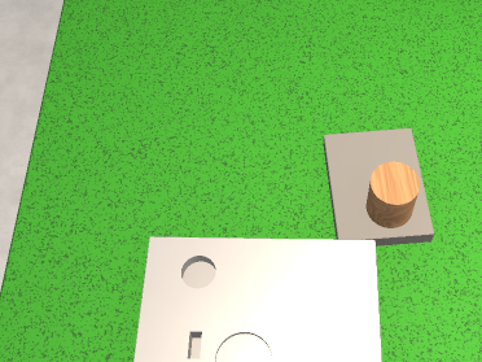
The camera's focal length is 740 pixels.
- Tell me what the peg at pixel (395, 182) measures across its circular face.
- 3.1 centimetres
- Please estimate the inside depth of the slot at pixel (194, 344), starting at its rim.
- 1.2 centimetres
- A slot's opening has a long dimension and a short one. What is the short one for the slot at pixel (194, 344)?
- 0.7 centimetres
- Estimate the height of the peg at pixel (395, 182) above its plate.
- 3.3 centimetres
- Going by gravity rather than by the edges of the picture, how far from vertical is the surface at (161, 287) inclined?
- 90°
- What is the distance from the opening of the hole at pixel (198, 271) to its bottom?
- 0.9 centimetres
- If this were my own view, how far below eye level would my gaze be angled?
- 60°
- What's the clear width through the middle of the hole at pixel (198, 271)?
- 2.1 centimetres
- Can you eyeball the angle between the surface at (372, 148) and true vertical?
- 90°
